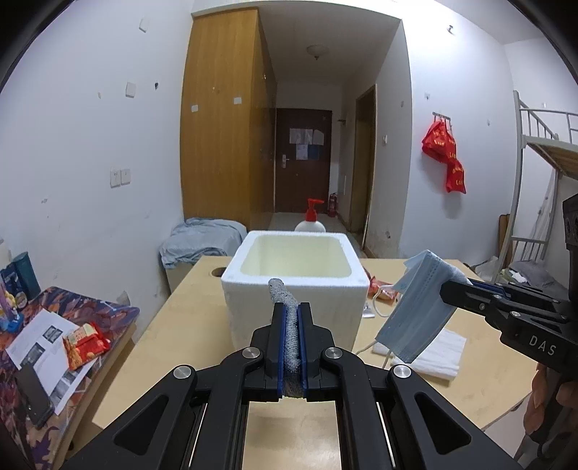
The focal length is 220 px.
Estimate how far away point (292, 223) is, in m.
3.63
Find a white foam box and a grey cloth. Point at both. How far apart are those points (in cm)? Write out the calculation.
White foam box: at (320, 268), depth: about 40.7 cm
Grey cloth: at (197, 237), depth: about 148.9 cm
Offset in the image plane: about 72.6 cm
Depth offset = 148.9 - 40.7 = 108.2 cm
Straight-line distance = sqrt(offset in the image plane^2 + depth offset^2) = sqrt(72.6^2 + 108.2^2) = 130.3 cm
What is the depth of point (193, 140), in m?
1.51
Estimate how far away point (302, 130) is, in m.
3.71
